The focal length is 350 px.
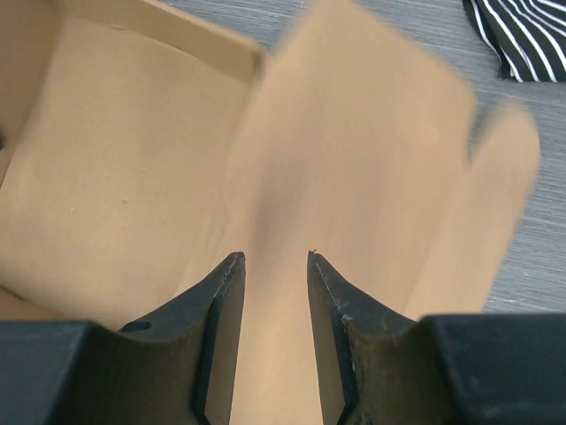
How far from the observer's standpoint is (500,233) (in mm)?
289

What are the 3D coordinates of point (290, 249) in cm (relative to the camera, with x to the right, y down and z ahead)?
(1.0, 2.7, 28.8)

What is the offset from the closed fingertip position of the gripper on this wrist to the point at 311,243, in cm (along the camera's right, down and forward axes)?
(3.0, 0.4, 13.7)

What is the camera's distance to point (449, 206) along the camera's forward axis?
287mm

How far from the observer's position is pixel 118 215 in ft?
0.970

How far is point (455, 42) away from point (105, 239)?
13.43 inches

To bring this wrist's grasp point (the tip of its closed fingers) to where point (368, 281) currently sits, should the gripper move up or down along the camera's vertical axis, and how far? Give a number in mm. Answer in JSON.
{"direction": "down", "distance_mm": 35}

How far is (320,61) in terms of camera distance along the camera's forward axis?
292mm

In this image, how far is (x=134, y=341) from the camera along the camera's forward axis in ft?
0.144

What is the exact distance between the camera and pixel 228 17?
29.3 cm

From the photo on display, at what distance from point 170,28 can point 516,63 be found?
28.3 centimetres

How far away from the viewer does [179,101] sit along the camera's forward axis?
294mm

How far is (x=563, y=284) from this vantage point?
0.952 ft

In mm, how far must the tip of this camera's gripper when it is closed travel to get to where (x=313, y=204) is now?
145

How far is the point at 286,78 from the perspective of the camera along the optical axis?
292 mm

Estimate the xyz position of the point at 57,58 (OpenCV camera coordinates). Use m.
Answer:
(-0.190, -0.136, 0.296)

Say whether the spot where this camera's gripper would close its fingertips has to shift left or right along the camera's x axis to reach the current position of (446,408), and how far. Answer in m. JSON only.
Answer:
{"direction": "right", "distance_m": 0.018}

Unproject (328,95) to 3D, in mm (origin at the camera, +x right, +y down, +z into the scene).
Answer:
(42, -102, 291)

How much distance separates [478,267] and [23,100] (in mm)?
414

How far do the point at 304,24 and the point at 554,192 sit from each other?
10.01 inches

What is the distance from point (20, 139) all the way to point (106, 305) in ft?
0.529

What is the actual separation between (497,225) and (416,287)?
0.284ft
